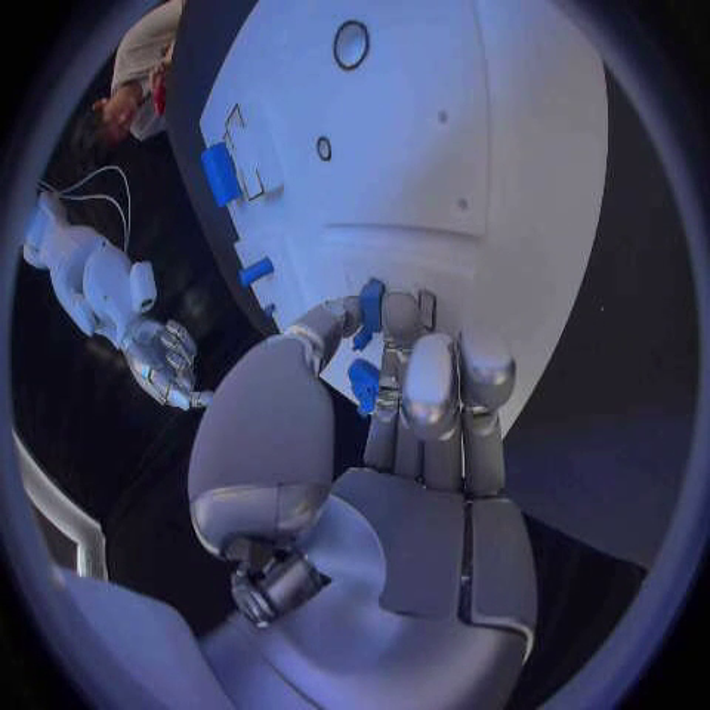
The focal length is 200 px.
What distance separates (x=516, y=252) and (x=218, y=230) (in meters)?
0.476

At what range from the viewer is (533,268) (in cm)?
6.7

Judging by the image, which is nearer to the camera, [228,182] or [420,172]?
[420,172]

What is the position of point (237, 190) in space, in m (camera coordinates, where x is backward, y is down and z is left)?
(-0.170, -0.149, 0.136)

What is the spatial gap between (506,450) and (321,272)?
0.210m

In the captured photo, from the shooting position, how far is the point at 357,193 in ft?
0.321

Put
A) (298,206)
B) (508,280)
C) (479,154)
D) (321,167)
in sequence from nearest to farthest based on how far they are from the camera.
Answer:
(479,154) → (508,280) → (321,167) → (298,206)

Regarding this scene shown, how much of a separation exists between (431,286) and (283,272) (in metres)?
0.168

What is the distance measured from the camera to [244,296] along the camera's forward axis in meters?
0.443

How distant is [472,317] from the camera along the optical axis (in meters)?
0.101

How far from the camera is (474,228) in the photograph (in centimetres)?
7.2

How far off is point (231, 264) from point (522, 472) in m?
0.563

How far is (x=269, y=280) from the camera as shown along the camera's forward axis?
9.47 inches

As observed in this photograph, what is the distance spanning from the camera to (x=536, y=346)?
0.084 meters

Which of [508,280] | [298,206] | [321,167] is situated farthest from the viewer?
[298,206]

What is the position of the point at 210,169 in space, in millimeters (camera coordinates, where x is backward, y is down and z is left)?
(-144, -161, 160)

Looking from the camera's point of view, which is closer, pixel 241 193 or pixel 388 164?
pixel 388 164

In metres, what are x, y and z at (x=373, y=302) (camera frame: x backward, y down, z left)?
(-0.124, -0.027, -0.009)

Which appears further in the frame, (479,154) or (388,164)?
(388,164)

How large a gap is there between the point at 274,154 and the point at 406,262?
0.418ft

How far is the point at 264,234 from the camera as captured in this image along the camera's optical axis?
0.202 metres

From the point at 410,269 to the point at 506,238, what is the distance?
0.055 m

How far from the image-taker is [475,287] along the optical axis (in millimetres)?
91
